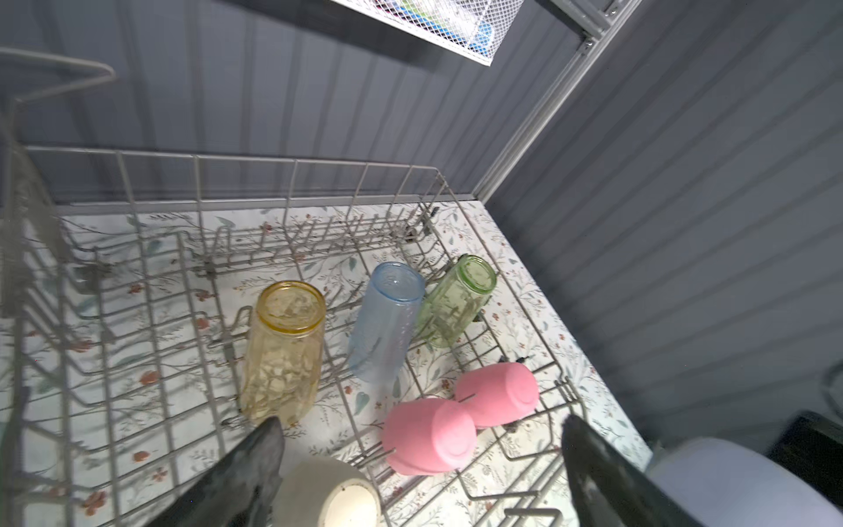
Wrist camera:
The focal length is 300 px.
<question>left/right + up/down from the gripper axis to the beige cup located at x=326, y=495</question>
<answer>Left by 0.074 m and down by 0.166 m.</answer>
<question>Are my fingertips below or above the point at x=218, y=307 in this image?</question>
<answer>Below.</answer>
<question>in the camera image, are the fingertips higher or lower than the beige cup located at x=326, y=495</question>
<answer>Higher.</answer>
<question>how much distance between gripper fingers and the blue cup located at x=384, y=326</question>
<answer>0.254 m.</answer>
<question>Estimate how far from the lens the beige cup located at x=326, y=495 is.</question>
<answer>0.229 m.</answer>
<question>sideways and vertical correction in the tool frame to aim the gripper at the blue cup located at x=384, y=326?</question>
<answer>Left by 0.042 m and down by 0.130 m.</answer>
